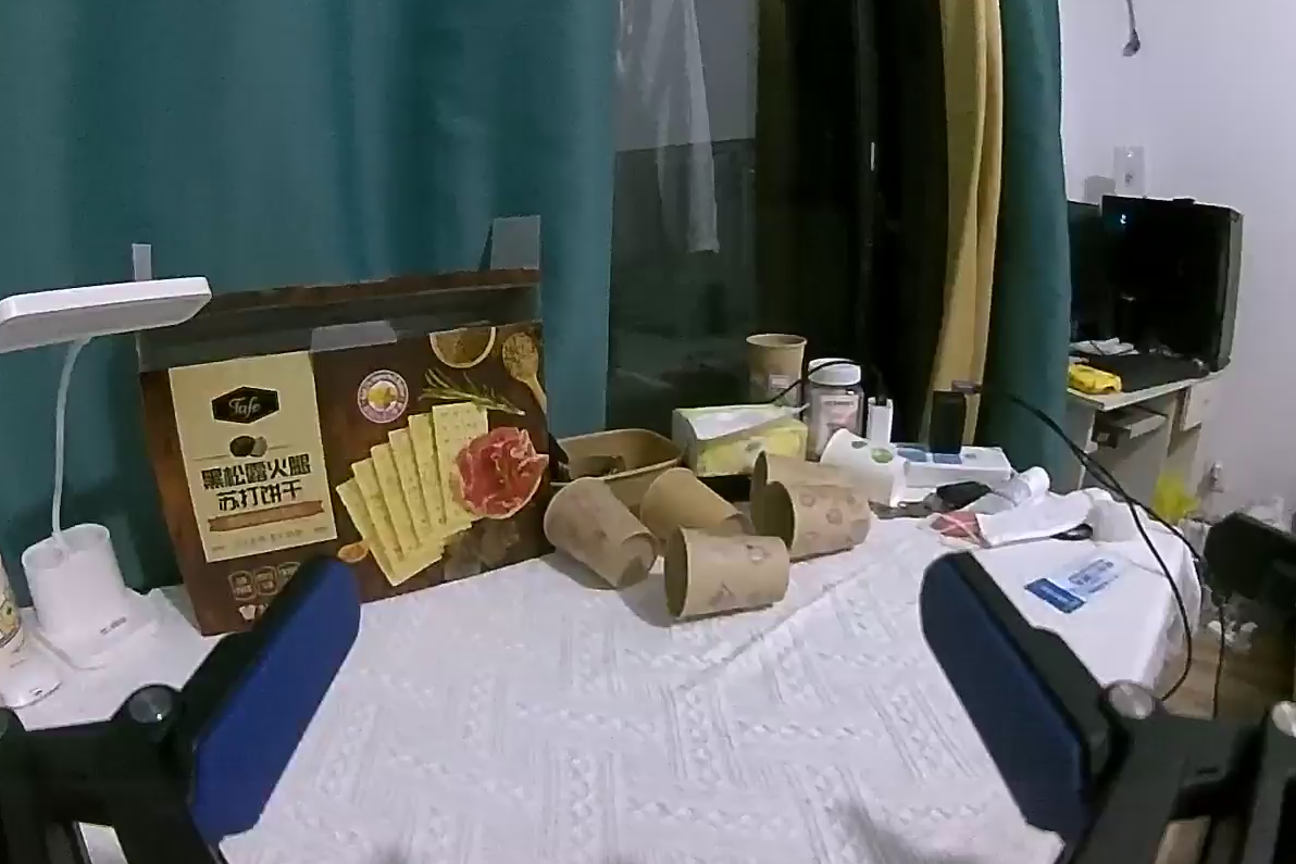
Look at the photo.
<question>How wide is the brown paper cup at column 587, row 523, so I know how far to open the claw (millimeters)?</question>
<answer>61 mm</answer>
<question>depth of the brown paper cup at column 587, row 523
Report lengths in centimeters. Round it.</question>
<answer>55 cm</answer>
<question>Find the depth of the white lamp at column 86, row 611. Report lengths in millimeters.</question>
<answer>363 mm</answer>
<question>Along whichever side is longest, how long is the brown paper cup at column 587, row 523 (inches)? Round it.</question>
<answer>4 in</answer>
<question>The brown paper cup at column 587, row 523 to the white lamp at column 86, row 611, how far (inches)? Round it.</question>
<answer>17 in</answer>
